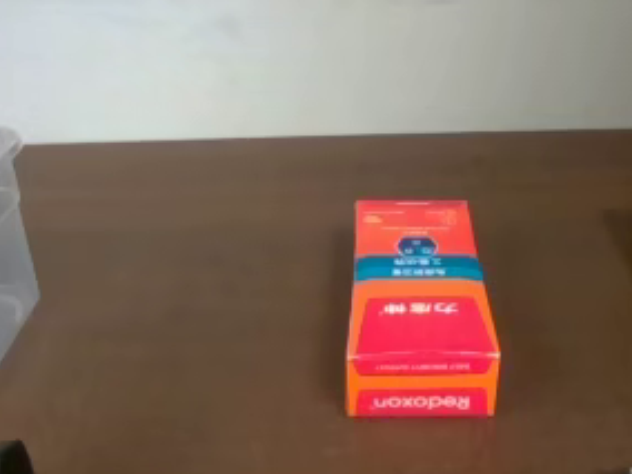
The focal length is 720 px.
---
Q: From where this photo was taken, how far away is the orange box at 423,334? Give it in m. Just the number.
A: 0.327
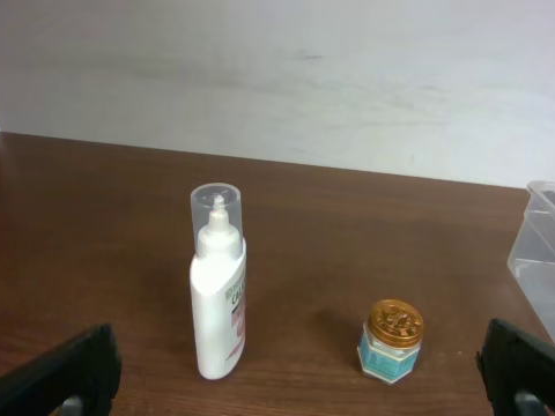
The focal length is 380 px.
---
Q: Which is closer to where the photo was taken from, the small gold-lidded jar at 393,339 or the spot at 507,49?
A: small gold-lidded jar at 393,339
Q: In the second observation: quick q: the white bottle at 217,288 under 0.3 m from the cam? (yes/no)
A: Yes
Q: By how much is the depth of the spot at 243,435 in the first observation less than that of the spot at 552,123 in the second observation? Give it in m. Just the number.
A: 0.210
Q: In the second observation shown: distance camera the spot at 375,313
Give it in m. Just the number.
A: 0.268
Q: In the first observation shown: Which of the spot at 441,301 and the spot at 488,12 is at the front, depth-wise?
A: spot at 441,301
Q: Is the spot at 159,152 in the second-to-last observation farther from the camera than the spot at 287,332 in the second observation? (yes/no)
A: Yes
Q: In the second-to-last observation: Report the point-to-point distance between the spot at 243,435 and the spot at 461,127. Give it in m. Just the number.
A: 0.380
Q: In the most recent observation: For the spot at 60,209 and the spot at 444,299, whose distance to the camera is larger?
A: spot at 60,209
